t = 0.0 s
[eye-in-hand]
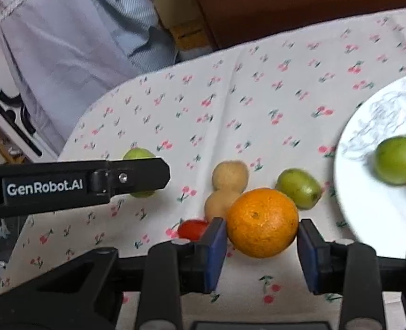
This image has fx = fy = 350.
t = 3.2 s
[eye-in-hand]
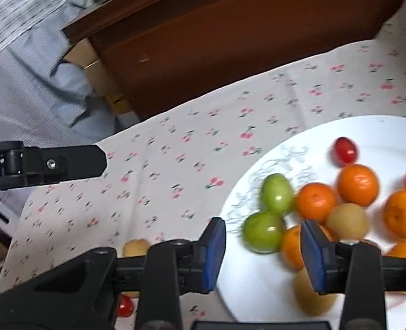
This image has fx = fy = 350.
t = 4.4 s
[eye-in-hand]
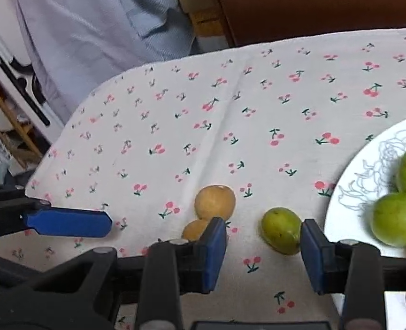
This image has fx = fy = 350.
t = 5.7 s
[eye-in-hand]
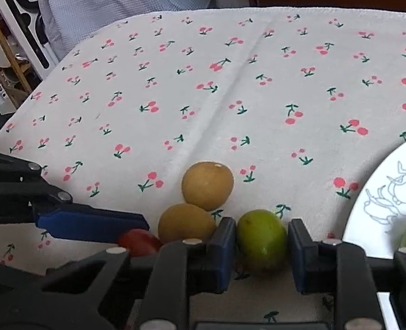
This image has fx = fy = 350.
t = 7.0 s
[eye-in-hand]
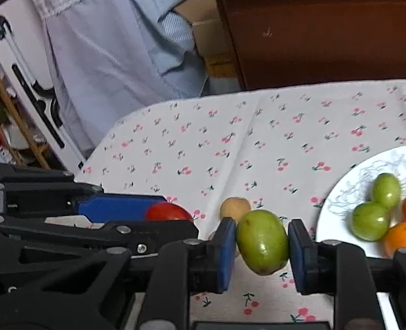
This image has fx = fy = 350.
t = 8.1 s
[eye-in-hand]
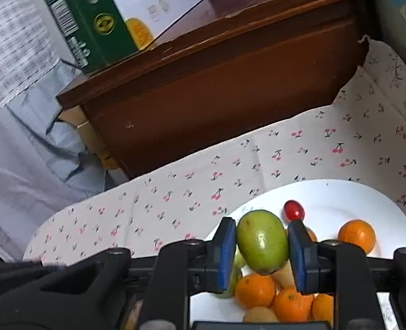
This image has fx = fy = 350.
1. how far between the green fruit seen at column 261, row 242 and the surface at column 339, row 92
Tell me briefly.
Looks like 350 mm.
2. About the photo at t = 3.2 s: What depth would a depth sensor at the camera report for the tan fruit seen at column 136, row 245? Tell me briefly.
About 292 mm from the camera.
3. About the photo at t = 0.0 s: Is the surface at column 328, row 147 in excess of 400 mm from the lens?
no
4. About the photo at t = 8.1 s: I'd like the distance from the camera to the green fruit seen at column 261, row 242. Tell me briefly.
It's about 130 mm away.
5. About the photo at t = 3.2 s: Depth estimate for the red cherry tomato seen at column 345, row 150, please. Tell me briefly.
Maybe 255 mm.
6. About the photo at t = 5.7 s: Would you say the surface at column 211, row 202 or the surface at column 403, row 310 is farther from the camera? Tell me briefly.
Looks like the surface at column 211, row 202.
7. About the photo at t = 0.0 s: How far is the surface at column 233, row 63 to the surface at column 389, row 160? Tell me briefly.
Looks like 247 mm.
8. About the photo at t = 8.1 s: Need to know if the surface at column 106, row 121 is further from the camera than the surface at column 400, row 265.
yes
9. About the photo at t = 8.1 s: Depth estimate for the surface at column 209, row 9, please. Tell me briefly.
I'd estimate 506 mm.
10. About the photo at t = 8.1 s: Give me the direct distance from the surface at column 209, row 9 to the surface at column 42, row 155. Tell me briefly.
487 mm or so.
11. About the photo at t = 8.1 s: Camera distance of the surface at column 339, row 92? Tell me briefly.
Approximately 419 mm.
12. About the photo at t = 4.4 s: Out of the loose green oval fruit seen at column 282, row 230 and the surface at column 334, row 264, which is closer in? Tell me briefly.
Should be the surface at column 334, row 264.
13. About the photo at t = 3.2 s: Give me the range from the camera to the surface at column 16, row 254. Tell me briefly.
Close to 411 mm.
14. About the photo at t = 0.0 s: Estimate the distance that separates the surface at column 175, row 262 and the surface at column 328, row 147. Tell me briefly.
It's about 193 mm.
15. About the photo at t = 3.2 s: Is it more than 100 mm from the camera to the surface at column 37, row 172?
yes
